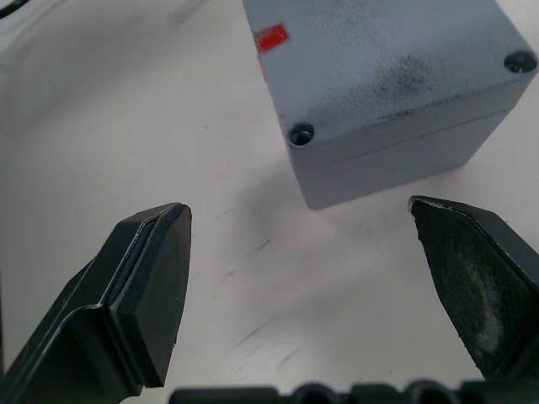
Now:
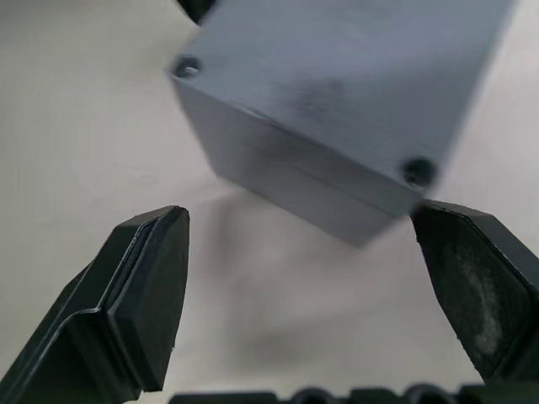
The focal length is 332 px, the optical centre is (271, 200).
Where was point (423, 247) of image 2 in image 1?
on the gripper
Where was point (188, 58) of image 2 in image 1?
moved
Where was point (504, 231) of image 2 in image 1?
on the gripper
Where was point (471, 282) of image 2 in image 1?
on the gripper
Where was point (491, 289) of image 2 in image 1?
on the gripper
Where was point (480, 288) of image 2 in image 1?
on the gripper
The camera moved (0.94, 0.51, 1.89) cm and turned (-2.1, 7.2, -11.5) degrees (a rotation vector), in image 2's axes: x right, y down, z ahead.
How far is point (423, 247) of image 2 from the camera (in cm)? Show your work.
In image 1: it moves with the camera, so can't triangulate
Depth: about 9.3 cm
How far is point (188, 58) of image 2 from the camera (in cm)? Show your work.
In image 1: it moved, so can't triangulate
Depth: about 7.6 cm
